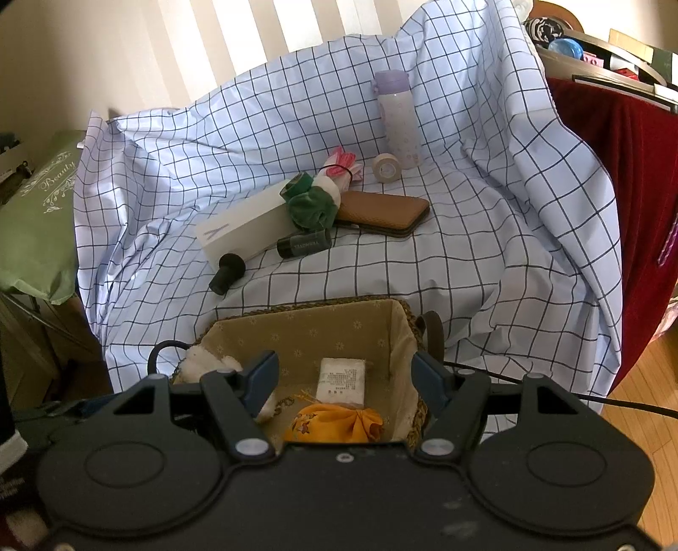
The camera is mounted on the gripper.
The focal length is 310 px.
**Question:** How far does the point at (250, 182) sit from the point at (368, 92) in mm? Roughly is fine. Just the number.
**Answer:** 308

**Question:** From the camera, how far is the point at (396, 117) in mm? Roughly is fine. Just the number.
**Answer:** 490

**Question:** How far back from the lens is the point at (597, 386) in mm? Roughly is fine. Just the number.
**Answer:** 290

**Question:** I'd like to know which is nearer the camera: the point at (113, 285) or the point at (368, 92).
**Answer:** point at (113, 285)

**Question:** Depth estimate for the point at (250, 182), please. [mm] Roughly is fine. Just the number.
**Answer:** 634

**Question:** Camera-to-point at (179, 54) range in mm? Roughly is fine. Just the number.
**Answer:** 504

**Question:** Find the depth of the point at (496, 239). [mm] Roughly is fine. Just the number.
**Answer:** 339

**Question:** Taking depth into account, what's the distance between the point at (113, 285) and the point at (496, 239) in mm? Roughly is fine. Just the number.
**Answer:** 601

